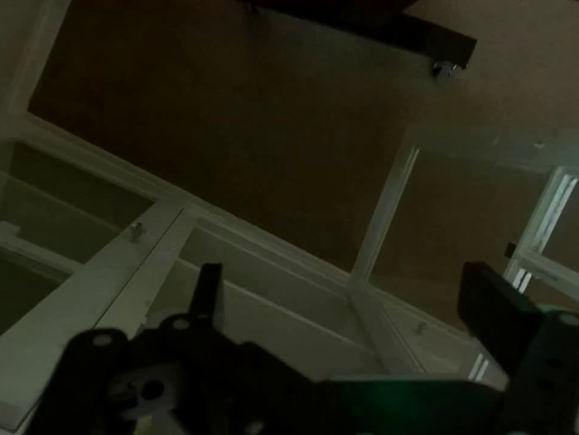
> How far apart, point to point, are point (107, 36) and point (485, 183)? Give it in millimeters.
1101 mm.
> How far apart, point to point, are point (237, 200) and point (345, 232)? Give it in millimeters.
333 mm.
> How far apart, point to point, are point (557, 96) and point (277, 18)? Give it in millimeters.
799 mm.
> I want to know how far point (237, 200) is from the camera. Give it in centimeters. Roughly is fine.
129 cm.
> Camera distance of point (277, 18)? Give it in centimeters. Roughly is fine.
119 cm.
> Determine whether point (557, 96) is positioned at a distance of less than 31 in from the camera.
No.
